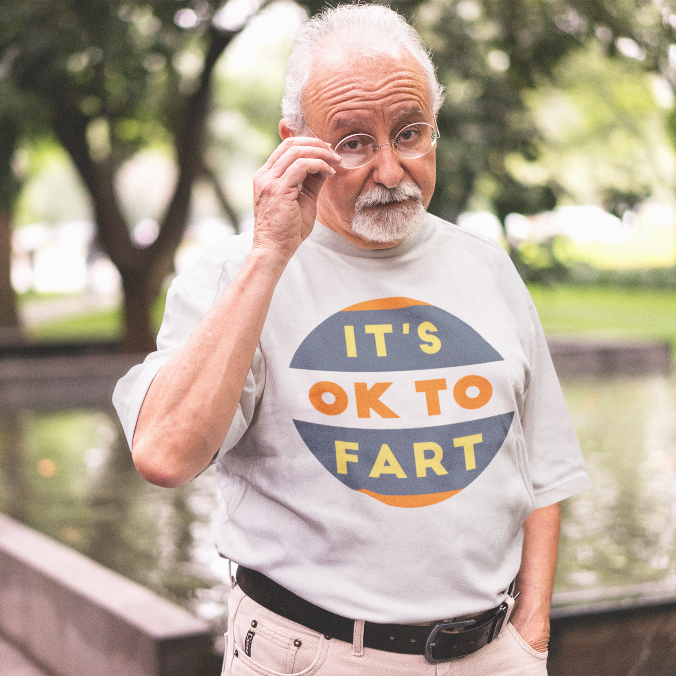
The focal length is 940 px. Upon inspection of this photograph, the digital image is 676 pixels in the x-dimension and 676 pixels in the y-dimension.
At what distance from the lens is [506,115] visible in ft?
18.1

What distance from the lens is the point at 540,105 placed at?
1000cm

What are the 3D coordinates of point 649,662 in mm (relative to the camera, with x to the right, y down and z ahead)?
(1226, 1277, 3713)

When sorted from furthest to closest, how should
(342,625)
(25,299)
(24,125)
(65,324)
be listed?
1. (25,299)
2. (65,324)
3. (24,125)
4. (342,625)

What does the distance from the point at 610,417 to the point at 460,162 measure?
590 cm

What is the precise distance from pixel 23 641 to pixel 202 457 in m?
3.19

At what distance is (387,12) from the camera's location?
203 centimetres

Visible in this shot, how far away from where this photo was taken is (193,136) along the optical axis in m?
12.0

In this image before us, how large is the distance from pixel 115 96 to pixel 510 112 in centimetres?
678

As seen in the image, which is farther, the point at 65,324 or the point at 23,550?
the point at 65,324

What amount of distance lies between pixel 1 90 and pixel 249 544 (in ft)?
24.5

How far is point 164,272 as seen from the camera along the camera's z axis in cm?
1294

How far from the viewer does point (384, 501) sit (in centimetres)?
184

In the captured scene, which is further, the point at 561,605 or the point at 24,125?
the point at 24,125

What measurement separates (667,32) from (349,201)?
3276mm

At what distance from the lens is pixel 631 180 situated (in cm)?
500

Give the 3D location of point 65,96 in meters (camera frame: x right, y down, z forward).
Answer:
(-3.14, -2.78, 10.87)

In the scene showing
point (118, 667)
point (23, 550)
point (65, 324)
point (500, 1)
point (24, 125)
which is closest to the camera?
point (118, 667)

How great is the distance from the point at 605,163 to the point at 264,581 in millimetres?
7751

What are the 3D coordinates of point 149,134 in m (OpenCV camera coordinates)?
(-3.22, -3.47, 16.08)

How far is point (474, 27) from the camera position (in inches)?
238

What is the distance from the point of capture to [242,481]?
195 centimetres

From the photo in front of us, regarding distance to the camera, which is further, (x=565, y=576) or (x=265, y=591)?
(x=565, y=576)
